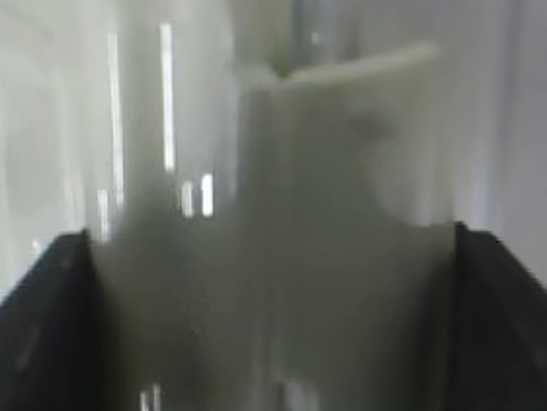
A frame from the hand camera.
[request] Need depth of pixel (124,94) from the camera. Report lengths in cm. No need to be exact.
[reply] In this image, the depth of pixel (124,94) is roughly 9 cm.
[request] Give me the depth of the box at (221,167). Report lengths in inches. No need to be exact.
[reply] The box at (221,167) appears at a camera distance of 3 in.
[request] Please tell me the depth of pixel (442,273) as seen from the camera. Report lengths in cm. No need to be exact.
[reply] Measured from the camera, pixel (442,273) is 11 cm away.
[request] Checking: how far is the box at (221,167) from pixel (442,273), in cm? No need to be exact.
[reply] The distance from the box at (221,167) to pixel (442,273) is 3 cm.
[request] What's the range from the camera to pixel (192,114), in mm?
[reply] In camera coordinates, pixel (192,114) has a depth of 89 mm.
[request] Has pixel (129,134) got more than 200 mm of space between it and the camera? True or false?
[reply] False
